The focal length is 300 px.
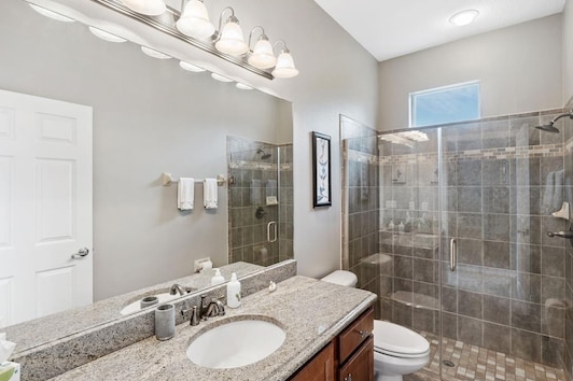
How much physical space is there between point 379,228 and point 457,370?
1.31 meters

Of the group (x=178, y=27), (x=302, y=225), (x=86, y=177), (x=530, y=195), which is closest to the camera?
(x=86, y=177)

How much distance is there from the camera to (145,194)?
121cm

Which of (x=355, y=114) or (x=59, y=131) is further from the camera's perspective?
(x=355, y=114)

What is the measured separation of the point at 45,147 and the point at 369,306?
1576 millimetres

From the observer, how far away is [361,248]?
9.56 feet

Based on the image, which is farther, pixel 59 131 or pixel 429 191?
pixel 429 191

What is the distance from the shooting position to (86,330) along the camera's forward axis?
983 mm

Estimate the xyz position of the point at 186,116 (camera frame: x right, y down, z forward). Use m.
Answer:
(-0.46, -0.34, 1.37)

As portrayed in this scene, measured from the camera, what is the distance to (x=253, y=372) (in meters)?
0.94

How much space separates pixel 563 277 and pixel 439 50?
7.43 ft

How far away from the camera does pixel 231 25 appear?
1.46 meters

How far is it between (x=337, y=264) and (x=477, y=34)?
2510mm

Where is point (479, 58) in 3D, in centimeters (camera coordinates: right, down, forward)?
(181, -125, 293)

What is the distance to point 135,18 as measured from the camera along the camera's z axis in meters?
1.16

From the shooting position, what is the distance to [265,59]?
1656 mm

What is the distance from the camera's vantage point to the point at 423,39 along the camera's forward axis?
9.67ft

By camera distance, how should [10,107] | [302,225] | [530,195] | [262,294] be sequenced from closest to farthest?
[10,107] < [262,294] < [302,225] < [530,195]

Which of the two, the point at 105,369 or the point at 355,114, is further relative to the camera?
the point at 355,114

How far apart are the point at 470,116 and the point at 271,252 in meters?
2.50

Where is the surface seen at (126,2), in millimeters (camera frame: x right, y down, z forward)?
(-590, -692, 1077)

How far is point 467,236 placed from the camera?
281cm

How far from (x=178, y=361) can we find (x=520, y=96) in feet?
10.9
